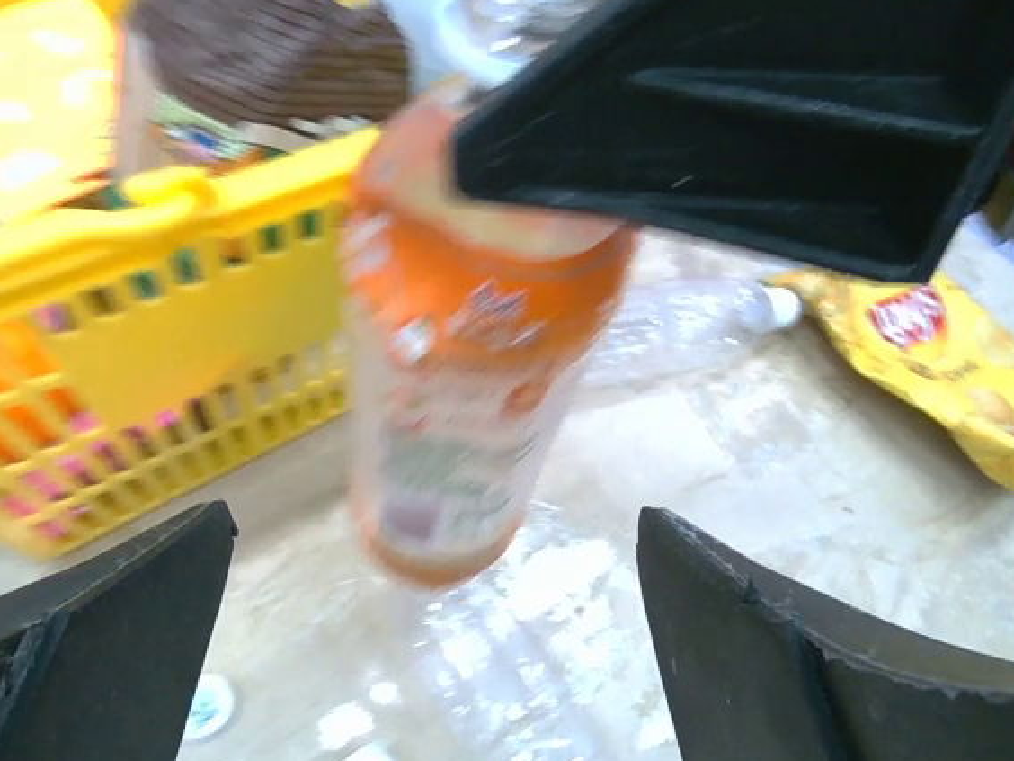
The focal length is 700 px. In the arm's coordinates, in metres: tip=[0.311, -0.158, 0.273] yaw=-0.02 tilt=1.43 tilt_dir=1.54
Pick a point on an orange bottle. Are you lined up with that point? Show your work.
Orange bottle: at (480, 303)
Where the gripper would land if lowered vertically: (398, 725)
Gap right in the image ~ 0.007 m
Gap up in the image ~ 0.034 m
Image right, in the arm's axes = (cos(yaw), sin(yaw)) = (cos(-0.02), sin(-0.02)) = (1.000, -0.020)
Image up, in the arm's axes = (-sin(yaw), cos(yaw)) = (0.020, 1.000)
Move = gap right * image right + gap up * image up = 0.007 * (1.000, -0.020) + 0.034 * (0.020, 1.000) = (0.008, 0.034) m
Goal = tip + move = (0.311, -0.158) + (0.008, 0.034) = (0.319, -0.124) m
Distance to move = sqrt(0.008**2 + 0.034**2) = 0.035 m
Lined up (within 0.02 m)? 0.035 >= 0.02, so no
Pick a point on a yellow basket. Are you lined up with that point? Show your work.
Yellow basket: at (88, 362)
Where the gripper would land if lowered vertically: (398, 725)
Gap right in the image ~ -0.125 m
Gap up in the image ~ 0.096 m
Image right, in the arm's axes = (cos(yaw), sin(yaw)) = (cos(-0.02), sin(-0.02)) = (1.000, -0.020)
Image up, in the arm's axes = (-sin(yaw), cos(yaw)) = (0.020, 1.000)
Move = gap right * image right + gap up * image up = -0.125 * (1.000, -0.020) + 0.096 * (0.020, 1.000) = (-0.123, 0.099) m
Goal = tip + move = (0.311, -0.158) + (-0.123, 0.099) = (0.188, -0.059) m
Distance to move = sqrt((-0.123)**2 + 0.099**2) = 0.158 m
Lined up (within 0.02 m)? 0.158 >= 0.02, so no
